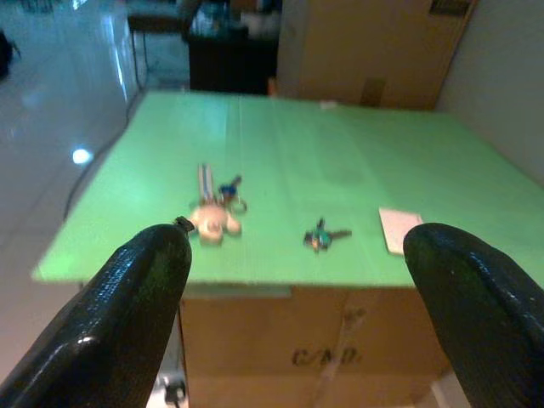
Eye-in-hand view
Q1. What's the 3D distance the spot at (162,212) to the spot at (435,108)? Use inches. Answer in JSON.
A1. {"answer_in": 27.0}

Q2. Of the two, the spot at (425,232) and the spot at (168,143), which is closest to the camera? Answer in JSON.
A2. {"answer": "spot at (425,232)"}

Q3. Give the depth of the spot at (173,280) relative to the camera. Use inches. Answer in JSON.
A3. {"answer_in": 3.4}

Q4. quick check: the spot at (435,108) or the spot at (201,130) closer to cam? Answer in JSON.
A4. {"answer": "spot at (201,130)"}

